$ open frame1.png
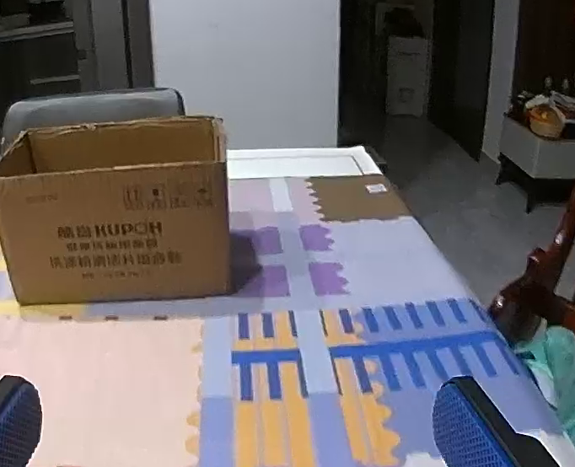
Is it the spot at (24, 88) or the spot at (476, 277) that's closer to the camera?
The spot at (476, 277).
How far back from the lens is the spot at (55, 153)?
Approx. 22.3 inches.
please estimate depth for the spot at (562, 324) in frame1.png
Approx. 26.6 inches.
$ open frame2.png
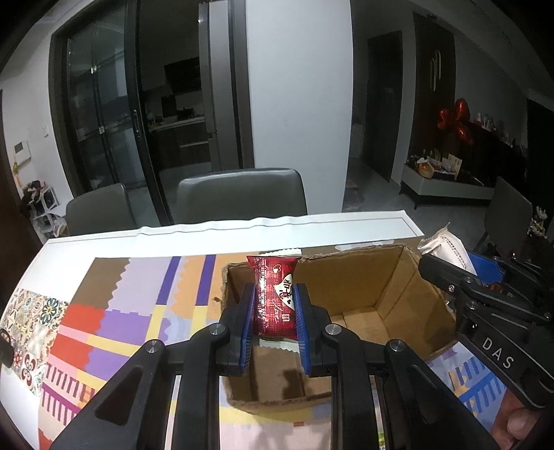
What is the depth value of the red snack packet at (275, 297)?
Approx. 4.1 inches.
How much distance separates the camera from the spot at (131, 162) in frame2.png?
Approx. 48.6 inches.
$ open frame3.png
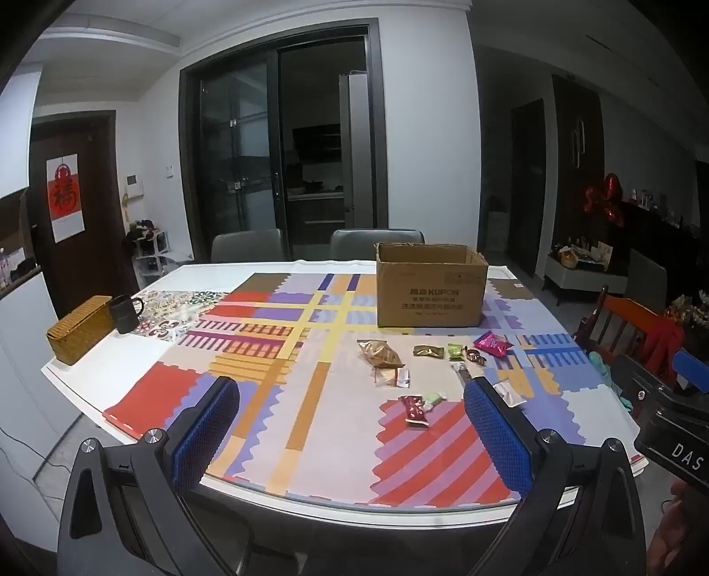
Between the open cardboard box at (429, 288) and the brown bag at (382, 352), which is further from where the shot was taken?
The open cardboard box.
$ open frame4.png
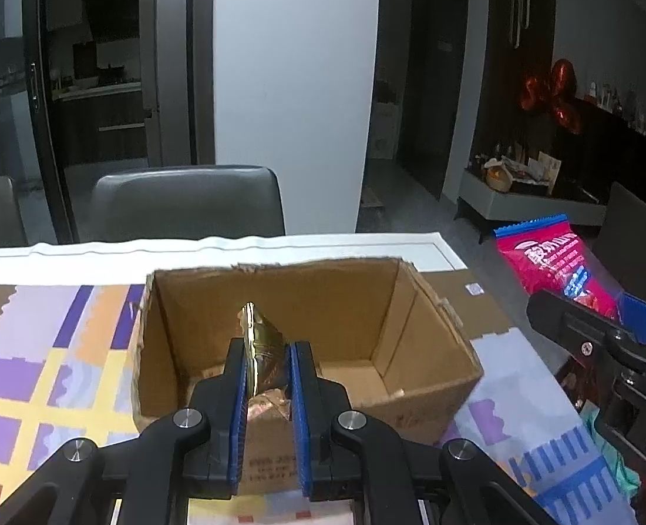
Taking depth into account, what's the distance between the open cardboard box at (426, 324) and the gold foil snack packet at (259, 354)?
Approx. 9.0 inches.
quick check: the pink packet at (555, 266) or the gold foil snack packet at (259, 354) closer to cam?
The gold foil snack packet.
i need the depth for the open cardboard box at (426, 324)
Approx. 12.0 inches.
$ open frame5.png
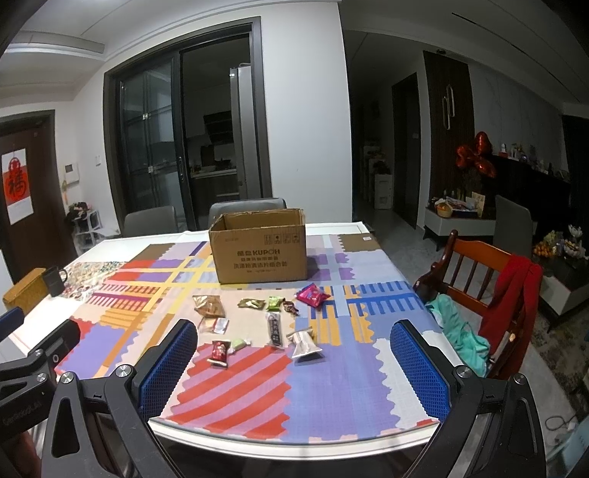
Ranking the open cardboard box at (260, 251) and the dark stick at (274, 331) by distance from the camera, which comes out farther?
The open cardboard box.
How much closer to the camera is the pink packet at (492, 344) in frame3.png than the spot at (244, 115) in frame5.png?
46.8 inches.
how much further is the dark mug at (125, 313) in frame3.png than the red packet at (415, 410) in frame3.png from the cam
Approx. 9.1 inches.
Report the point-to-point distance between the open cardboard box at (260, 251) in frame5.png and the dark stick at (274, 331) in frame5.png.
Approx. 8.2 inches.
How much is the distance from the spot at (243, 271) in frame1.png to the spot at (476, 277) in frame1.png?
Approx. 60.0 inches.
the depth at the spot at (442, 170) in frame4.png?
Approx. 109.1 inches.
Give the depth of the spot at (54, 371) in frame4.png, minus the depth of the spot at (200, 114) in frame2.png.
-96.1 inches.
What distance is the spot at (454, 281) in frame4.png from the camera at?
Approx. 23.2 inches.
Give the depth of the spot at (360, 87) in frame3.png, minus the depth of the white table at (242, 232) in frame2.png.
34.9 inches.
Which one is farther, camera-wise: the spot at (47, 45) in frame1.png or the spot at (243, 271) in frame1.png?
The spot at (47, 45) in frame1.png.
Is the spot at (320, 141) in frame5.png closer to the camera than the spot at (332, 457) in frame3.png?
No.
